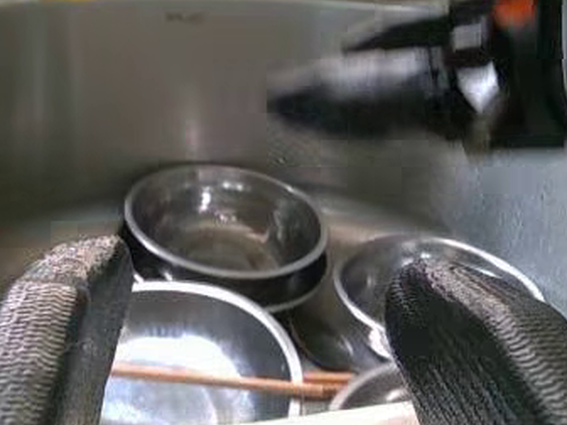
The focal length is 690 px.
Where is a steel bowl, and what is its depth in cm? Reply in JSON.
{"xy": [233, 228], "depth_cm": 58.5}
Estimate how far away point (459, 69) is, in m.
0.24
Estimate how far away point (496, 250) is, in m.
0.53
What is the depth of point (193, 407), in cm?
38.0
